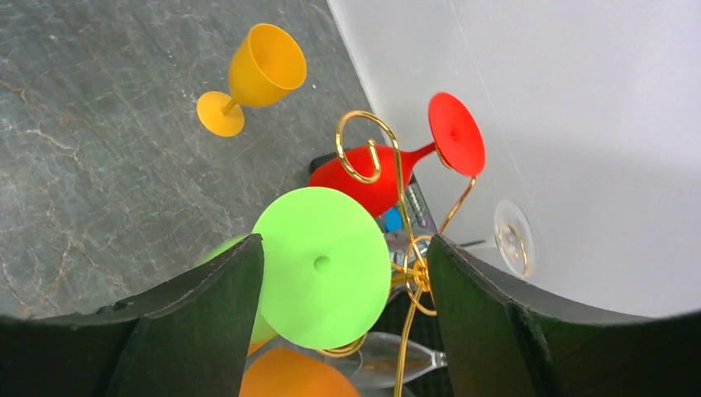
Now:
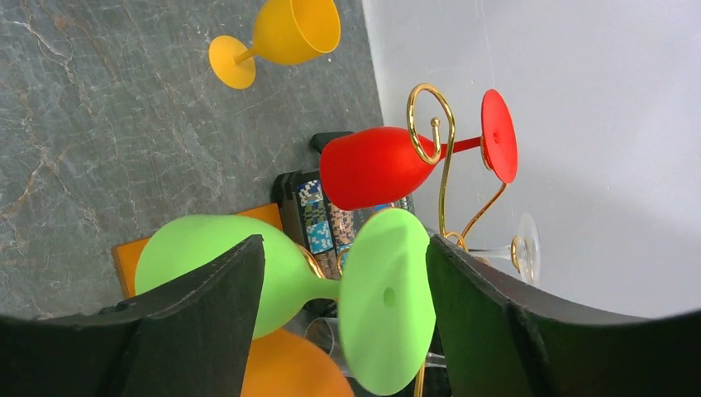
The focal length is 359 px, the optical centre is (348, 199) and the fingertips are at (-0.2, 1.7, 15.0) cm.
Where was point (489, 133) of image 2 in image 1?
[443, 134]
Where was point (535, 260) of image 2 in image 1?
[526, 244]
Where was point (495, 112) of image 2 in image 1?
[448, 112]
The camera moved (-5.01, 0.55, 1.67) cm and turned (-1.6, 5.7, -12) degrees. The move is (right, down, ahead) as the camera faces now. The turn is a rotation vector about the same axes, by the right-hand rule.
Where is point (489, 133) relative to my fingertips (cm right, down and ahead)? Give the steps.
Match in image 1: (443, 134)
Lens distortion: small
Without the rotation = (443, 134) rotated by (1.6, -5.7, 12) degrees = (418, 142)
Disparity in x = 418 − 489 = -71 px
Pixels from centre = 418 − 348 = 70 px
Depth = (focal length × move right − pixels from centre × move ahead) / disparity = (359 × (-5.01) − 70 × 1.67) / (-71) = (-1798.59 − 116.9) / (-71) = -1915.49 / (-71) = 27.0 cm
Right of the camera = (x − centre x) × depth / focal length = (489 − 348) × 27.0 / 359 = 10.6 cm
Down from the camera = (y − centre y) × depth / focal length = (133 − 199) × 27.0 / 359 = -5.0 cm
Offset = (right, down, depth) − fingertips = (10.6, -5.0, 27.0) − (-0.2, 1.7, 15.0) = (10.8, -6.7, 12.0) cm
Between the fingers? no
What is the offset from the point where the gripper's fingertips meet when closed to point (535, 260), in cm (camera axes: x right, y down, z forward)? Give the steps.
Match in image 1: (526, 244)
Lens distortion: small
Without the rotation = (526, 244) rotated by (1.6, -5.7, 12) degrees = (472, 263)
Disparity in x = 472 − 535 = -63 px
Pixels from centre = 472 − 348 = 124 px
Depth = (focal length × move right − pixels from centre × move ahead) / disparity = (359 × (-5.01) − 124 × 1.67) / (-63) = (-1798.59 − 207.08) / (-63) = -2005.67 / (-63) = 31.8 cm
Right of the camera = (x − centre x) × depth / focal length = (535 − 348) × 31.8 / 359 = 16.6 cm
Down from the camera = (y − centre y) × depth / focal length = (260 − 199) × 31.8 / 359 = 5.4 cm
Offset = (right, down, depth) − fingertips = (16.6, 5.4, 31.8) − (-0.2, 1.7, 15.0) = (16.8, 3.7, 16.8) cm
Between the fingers? no
